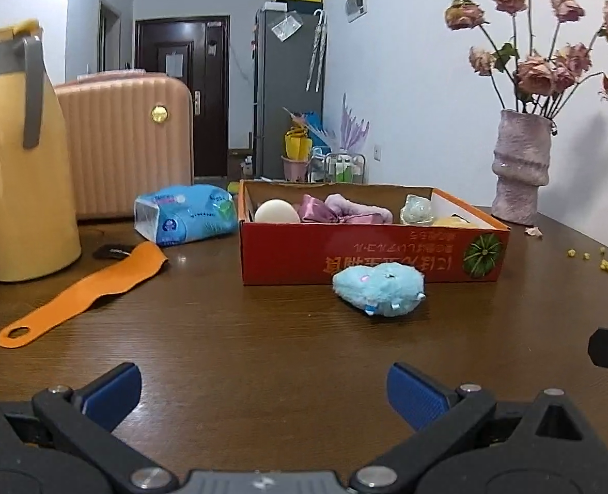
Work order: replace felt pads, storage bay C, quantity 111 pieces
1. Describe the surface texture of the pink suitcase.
Vertical ridges
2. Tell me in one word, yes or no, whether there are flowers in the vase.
Yes
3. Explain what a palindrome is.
A palindrome is a word or phrase that reads the same forwards and backwards, such as "level".
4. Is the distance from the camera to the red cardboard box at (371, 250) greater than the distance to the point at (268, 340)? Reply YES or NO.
YES
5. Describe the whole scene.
A dark wooden table holds an open red box with several items inside, a fluffy light-blue object, an orange strap-like utensil, a yellow jug and a vase of pink flowers. A pink suitcase and a blue plastic package are toward the left, and a dark door and a tall grey cabinet or fridge stand in the background. Two gripper jaws with blue pads are visible at the bottom.
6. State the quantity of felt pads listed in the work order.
111 pieces
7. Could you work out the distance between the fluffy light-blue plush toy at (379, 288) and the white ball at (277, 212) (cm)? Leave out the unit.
20.1
